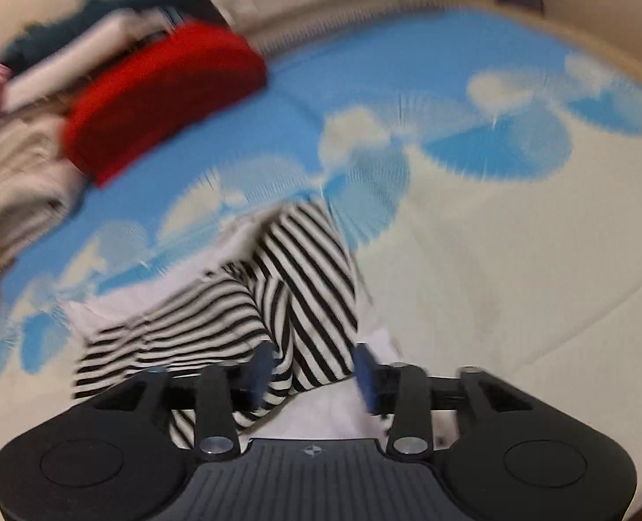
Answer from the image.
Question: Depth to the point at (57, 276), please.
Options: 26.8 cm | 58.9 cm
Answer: 58.9 cm

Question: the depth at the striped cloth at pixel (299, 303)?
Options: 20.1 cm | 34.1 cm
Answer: 34.1 cm

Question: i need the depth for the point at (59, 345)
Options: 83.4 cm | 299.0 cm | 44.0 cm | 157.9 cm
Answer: 44.0 cm

